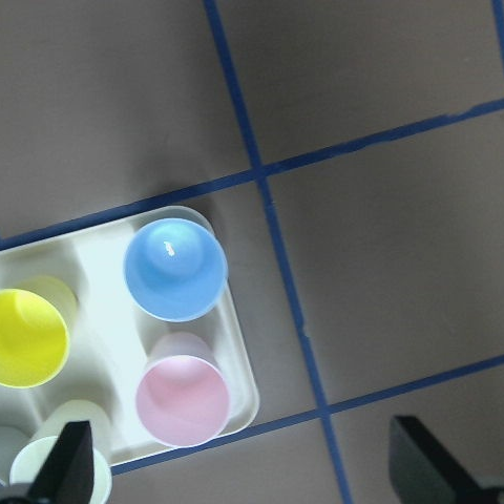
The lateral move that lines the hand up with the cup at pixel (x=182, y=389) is thirty millimetres to the left.
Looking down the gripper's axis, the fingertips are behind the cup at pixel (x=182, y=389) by two hundred forty millimetres.
